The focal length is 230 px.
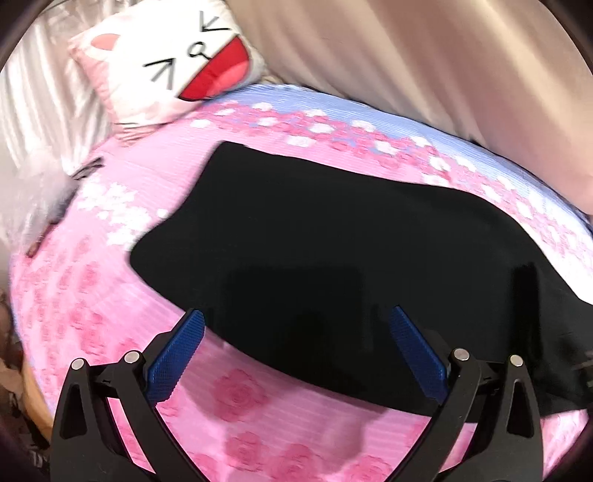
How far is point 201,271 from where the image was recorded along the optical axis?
6.11 inches

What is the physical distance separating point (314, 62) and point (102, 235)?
462mm

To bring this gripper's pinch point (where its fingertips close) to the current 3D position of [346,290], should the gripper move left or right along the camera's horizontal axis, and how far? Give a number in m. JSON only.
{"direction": "right", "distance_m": 0.035}

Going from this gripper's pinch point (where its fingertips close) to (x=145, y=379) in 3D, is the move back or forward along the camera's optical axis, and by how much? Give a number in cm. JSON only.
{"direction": "back", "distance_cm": 7.7}

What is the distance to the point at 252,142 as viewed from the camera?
29.7 cm

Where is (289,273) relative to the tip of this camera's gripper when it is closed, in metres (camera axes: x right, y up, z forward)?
(-0.004, 0.012, 0.027)

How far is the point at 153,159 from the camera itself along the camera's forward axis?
284mm

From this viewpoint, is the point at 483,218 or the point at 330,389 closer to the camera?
the point at 330,389

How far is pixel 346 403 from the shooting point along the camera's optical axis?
118mm

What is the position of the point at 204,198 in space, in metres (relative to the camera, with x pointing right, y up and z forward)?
(-0.083, 0.038, 0.193)

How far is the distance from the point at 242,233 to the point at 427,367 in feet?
0.49

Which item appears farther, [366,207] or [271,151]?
[271,151]

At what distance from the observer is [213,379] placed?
0.13 metres

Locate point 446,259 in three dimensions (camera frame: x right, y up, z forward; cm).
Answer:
(12.8, -1.6, 16.2)

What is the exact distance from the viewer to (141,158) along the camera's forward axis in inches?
11.37

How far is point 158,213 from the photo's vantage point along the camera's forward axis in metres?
0.21

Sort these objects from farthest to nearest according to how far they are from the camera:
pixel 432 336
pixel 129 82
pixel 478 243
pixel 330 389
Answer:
pixel 129 82, pixel 478 243, pixel 330 389, pixel 432 336

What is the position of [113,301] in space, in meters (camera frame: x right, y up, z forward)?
(-0.165, -0.055, 0.152)

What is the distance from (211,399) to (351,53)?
498 mm

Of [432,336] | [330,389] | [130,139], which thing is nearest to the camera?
[432,336]

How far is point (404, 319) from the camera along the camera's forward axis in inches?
3.58

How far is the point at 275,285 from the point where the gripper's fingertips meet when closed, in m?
0.03

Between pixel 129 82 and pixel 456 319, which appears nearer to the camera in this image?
pixel 456 319

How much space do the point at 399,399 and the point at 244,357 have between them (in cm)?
10.8

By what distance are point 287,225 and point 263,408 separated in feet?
0.44

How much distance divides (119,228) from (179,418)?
0.21m

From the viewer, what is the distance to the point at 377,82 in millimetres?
328
